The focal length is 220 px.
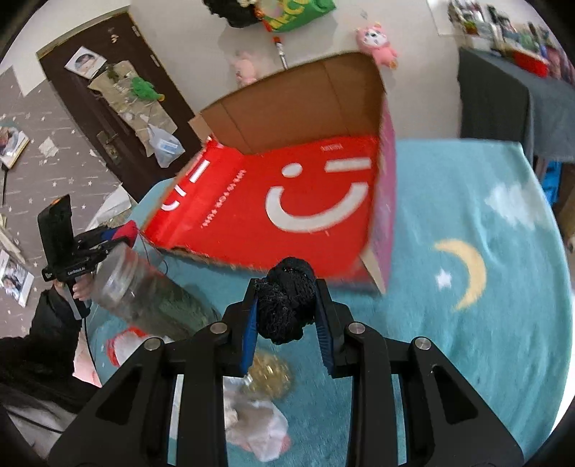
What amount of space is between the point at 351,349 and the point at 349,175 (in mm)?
243

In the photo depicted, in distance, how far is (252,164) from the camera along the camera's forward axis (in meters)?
0.414

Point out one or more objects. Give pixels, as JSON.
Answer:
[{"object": "blue table", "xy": [467, 341]}]

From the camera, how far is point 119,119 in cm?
101.5

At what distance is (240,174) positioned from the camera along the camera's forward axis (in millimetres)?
408

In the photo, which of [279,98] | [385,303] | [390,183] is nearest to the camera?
[385,303]

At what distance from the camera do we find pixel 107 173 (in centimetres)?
99.7

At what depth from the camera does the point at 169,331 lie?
15.8cm

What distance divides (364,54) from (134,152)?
1.495 m

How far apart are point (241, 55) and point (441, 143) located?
1.294 meters

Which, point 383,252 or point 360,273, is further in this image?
point 383,252

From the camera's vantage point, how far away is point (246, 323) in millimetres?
78

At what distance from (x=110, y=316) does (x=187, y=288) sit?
0.241m

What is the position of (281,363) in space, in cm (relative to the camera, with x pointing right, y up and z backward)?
(-0.3, -10.4, -15.0)

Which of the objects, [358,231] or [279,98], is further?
[279,98]

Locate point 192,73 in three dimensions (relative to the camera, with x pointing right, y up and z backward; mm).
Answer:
(-671, 1129, -1207)

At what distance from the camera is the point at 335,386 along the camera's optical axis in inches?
5.19

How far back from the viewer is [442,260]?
0.155 m
